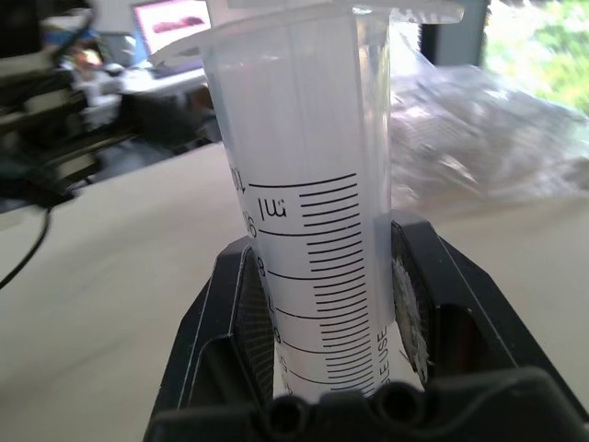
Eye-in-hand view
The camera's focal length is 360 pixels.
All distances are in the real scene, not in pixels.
Pixel (384, 248) is how far from pixel (282, 180)?
2.9 cm
depth from camera for pixel (198, 39)
6.9 cm
Which is at a greater distance from the camera, pixel (384, 248) or pixel (83, 137)?
Pixel (83, 137)
What distance separates pixel (354, 108) from pixel (365, 184)?
1.5 cm
If I'm looking through this camera, how far away is pixel (365, 184)?
7.4 cm
what depth is pixel (354, 108) at
6.9 cm
I'm wondering how far pixel (198, 39) is from pixel (83, 137).
15.8 cm
So how far away from us is pixel (280, 295) in this picture?
8.4 cm
